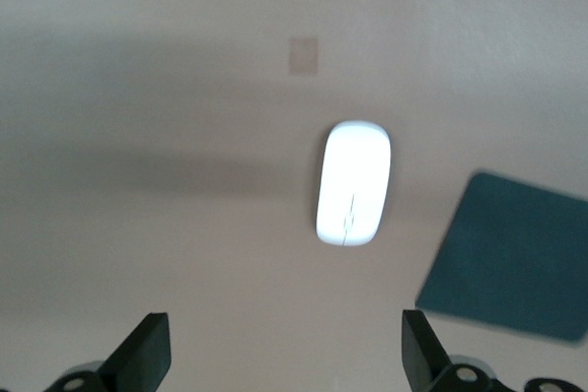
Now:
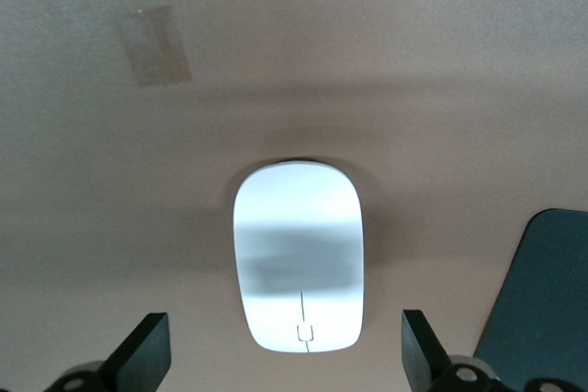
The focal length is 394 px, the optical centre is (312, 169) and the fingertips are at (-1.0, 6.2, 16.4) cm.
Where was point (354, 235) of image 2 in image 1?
[385, 170]
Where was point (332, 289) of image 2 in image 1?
[368, 199]
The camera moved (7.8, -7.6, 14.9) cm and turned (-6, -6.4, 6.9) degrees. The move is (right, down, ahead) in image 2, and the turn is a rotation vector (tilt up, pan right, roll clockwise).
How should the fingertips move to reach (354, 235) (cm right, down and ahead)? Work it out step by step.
In image 1: (385, 170)
Lens distortion: small
Corrected for the turn = (385, 170) rotated by (6, 6.4, -6.9) degrees = (429, 116)
Disparity in y = 116 - 235 = -119 px
Pixels from centre = 116 - 169 = -53 px
Depth = (focal length * move down - pixels from centre * move ahead) / disparity = (394 * (-7.6) - (-53) * 14.9) / (-119) = (-2994.4 - (-789.7)) / (-119) = -2204.7 / (-119) = 18.5 cm
Right of the camera = (x - centre x) * depth / focal length = (354 - 312) * 18.5 / 394 = 2.0 cm
Down from the camera = (y - centre y) * depth / focal length = (235 - 169) * 18.5 / 394 = 3.1 cm
Offset = (right, down, depth) - fingertips = (2.0, 3.1, 18.5) - (-1.0, 6.2, 16.4) = (3.0, -3.1, 2.1) cm
If I closed now, would that point be between the fingertips? no
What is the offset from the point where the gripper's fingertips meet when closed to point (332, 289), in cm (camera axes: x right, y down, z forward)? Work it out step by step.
In image 1: (368, 199)
Lens distortion: small
Corrected for the turn = (368, 199) rotated by (6, 6.4, -6.9) degrees = (414, 148)
Disparity in y = 148 - 289 = -141 px
Pixels from centre = 148 - 169 = -21 px
Depth = (focal length * move down - pixels from centre * move ahead) / disparity = (394 * (-7.6) - (-21) * 14.9) / (-141) = (-2994.4 - (-312.9)) / (-141) = -2681.5 / (-141) = 19.0 cm
Right of the camera = (x - centre x) * depth / focal length = (332 - 312) * 19.0 / 394 = 1.0 cm
Down from the camera = (y - centre y) * depth / focal length = (289 - 169) * 19.0 / 394 = 5.8 cm
Offset = (right, down, depth) - fingertips = (1.0, 5.8, 19.0) - (-1.0, 6.2, 16.4) = (2.0, -0.4, 2.6) cm
If I closed now, would that point be between the fingertips? no
